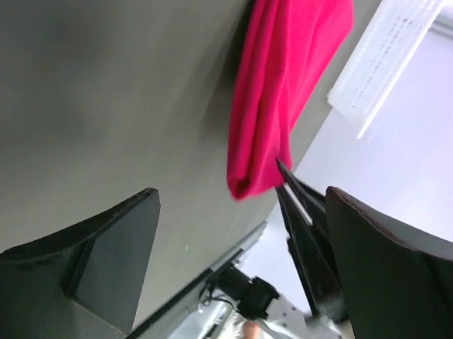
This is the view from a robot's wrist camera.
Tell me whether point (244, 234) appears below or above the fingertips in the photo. below
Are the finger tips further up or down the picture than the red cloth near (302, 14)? down
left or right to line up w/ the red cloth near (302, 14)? right
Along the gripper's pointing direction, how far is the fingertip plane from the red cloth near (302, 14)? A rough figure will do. roughly 16 cm
